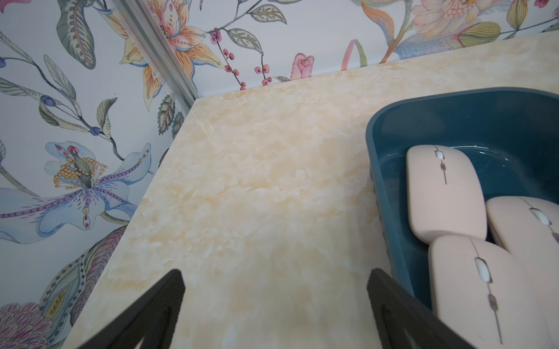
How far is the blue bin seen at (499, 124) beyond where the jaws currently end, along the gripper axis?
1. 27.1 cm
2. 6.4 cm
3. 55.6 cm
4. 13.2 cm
4
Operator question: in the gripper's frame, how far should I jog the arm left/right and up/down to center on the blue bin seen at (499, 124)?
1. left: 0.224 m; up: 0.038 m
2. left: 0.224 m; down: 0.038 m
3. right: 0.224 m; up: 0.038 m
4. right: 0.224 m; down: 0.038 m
3
